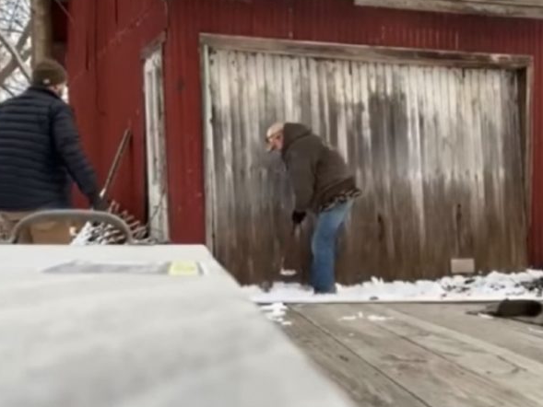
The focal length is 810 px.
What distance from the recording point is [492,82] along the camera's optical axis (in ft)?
28.5

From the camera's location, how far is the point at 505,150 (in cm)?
867

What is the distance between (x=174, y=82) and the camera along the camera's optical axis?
294 inches

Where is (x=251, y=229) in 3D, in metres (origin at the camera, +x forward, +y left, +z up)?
(7.71, 0.19, -0.25)

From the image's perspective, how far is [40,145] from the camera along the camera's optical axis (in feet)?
17.8

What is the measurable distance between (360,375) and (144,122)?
7267mm

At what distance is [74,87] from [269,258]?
325 inches

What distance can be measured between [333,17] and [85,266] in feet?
21.9

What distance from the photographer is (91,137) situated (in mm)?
12818

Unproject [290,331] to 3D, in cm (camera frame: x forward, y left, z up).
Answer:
(239, -6, -38)

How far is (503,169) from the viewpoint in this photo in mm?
8658

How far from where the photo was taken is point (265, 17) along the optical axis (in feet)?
25.2

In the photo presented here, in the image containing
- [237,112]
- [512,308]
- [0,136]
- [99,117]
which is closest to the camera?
[512,308]

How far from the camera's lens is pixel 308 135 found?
283 inches

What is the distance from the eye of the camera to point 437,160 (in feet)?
27.6

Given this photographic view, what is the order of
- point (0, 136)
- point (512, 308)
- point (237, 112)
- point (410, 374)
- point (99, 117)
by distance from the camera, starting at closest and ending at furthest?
point (410, 374) → point (512, 308) → point (0, 136) → point (237, 112) → point (99, 117)

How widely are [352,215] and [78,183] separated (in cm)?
354

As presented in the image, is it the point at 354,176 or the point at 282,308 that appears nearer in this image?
the point at 282,308

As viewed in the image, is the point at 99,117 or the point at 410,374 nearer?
the point at 410,374

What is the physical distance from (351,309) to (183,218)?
15.5ft

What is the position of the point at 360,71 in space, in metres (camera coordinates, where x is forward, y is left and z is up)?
(8.13, -0.89, 1.32)

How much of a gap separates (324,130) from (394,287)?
169 centimetres

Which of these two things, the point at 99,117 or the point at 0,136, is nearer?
the point at 0,136
